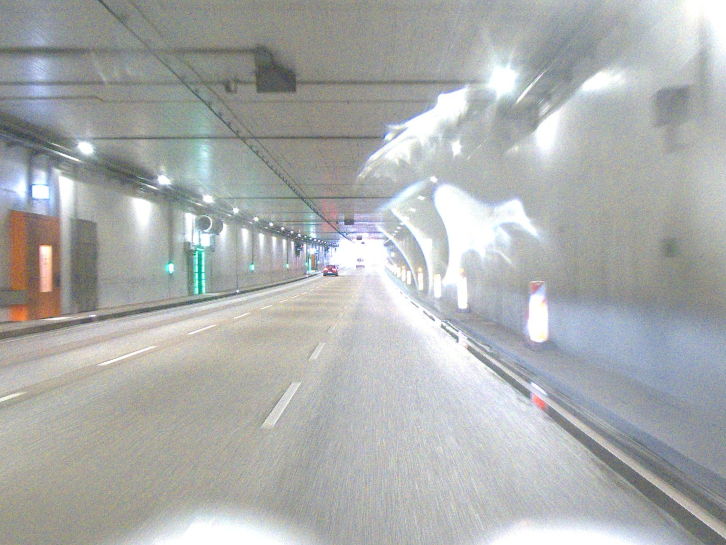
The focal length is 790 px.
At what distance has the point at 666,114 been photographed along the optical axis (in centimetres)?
771

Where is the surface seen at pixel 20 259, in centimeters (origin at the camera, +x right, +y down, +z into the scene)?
(-863, -32, 2032)

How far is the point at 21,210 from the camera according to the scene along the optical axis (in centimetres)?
2031

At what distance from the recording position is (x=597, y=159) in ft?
38.7

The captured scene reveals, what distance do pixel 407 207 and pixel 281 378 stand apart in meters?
37.3

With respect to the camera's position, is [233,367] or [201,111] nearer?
[233,367]

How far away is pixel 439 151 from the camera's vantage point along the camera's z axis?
82.7ft

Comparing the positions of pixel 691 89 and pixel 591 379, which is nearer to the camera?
pixel 691 89

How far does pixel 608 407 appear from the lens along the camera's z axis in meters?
8.33

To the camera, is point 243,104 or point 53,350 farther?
point 243,104

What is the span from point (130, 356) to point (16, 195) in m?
9.11

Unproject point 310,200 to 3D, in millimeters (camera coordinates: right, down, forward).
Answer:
(-2896, -3778, 43873)

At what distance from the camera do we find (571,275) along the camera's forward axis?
1351 cm

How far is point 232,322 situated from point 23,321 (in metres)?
5.57

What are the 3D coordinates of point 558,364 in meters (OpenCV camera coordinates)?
(3.06, 1.37, 12.27)

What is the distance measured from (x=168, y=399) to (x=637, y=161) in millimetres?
6455

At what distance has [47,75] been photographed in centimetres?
1565

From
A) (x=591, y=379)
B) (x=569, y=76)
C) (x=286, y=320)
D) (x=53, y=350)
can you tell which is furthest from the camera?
(x=286, y=320)

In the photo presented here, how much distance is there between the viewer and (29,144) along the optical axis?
21.1 m

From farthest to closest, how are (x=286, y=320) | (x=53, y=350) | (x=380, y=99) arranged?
(x=286, y=320), (x=380, y=99), (x=53, y=350)

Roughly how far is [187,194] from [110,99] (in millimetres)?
20331

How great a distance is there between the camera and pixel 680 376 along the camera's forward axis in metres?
8.57

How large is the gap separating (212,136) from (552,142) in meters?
11.2
